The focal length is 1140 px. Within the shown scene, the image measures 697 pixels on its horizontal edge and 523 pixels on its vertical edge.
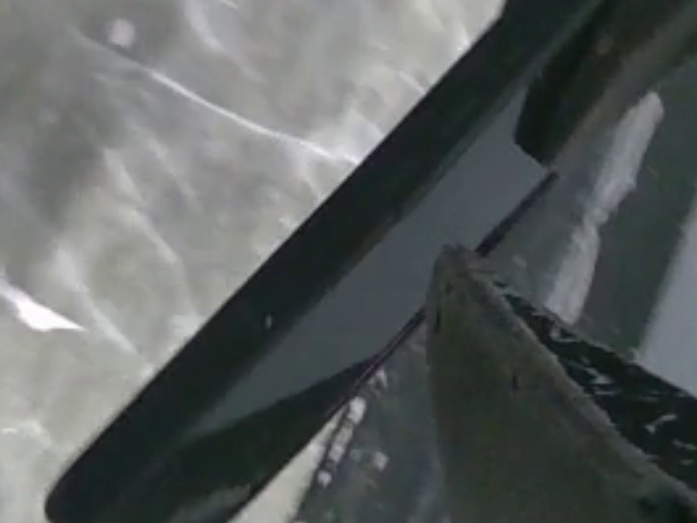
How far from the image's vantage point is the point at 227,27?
0.354 metres

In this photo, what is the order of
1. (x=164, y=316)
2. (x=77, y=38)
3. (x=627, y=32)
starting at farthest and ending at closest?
(x=164, y=316) → (x=77, y=38) → (x=627, y=32)

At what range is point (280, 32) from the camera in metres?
0.366

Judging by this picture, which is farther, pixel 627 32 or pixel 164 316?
pixel 164 316

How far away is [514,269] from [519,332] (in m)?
0.321

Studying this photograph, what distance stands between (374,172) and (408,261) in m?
0.020

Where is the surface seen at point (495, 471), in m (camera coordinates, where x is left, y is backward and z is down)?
(-0.014, -0.112, 0.020)

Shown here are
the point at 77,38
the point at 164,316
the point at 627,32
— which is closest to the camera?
the point at 627,32

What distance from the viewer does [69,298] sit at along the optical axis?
33.7cm

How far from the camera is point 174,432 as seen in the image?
19.6 cm

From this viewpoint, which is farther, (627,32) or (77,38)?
(77,38)

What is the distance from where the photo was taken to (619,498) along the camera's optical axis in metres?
0.078

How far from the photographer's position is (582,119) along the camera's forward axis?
0.201 m

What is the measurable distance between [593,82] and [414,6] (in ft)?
0.683

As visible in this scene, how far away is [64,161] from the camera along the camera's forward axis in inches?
12.99

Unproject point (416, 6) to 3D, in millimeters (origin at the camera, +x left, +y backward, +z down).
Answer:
(-23, -396, -90)

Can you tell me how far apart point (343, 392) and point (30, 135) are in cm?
14.9

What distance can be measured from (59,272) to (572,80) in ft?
0.615

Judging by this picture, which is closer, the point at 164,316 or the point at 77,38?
the point at 77,38

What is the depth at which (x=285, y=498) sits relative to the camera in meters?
0.390

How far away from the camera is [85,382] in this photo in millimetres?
343

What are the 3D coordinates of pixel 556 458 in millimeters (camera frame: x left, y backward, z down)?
(-16, -92, 15)

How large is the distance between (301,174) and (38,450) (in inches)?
4.76
